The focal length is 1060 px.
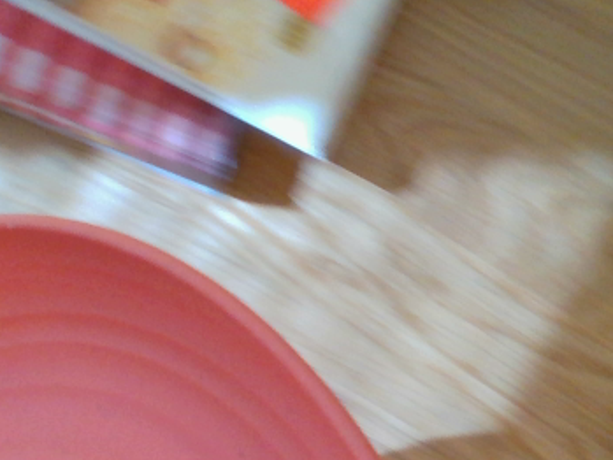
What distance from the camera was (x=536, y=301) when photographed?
1.167ft

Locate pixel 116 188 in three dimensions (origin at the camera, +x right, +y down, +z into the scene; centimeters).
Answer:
(-6.3, -1.4, 35.3)

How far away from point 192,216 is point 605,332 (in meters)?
0.139

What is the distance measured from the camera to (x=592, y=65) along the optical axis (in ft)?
1.271

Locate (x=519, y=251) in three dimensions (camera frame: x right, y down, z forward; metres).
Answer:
(0.070, 0.008, 0.361)

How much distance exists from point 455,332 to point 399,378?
24 millimetres

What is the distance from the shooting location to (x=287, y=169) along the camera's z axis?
36.1cm

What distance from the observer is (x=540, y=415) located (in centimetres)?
34.2

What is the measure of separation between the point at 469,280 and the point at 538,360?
3.4 centimetres

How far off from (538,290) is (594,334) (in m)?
0.022

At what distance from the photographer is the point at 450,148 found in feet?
1.218

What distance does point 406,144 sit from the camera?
0.370 meters

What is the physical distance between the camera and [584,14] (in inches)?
15.50

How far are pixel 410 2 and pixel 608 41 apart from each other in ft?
0.232

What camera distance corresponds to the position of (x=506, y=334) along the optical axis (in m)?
0.351

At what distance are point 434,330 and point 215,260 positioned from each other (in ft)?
0.245

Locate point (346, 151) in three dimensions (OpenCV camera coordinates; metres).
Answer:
(0.014, -0.027, 0.366)

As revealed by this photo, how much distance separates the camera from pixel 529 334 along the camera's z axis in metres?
0.351
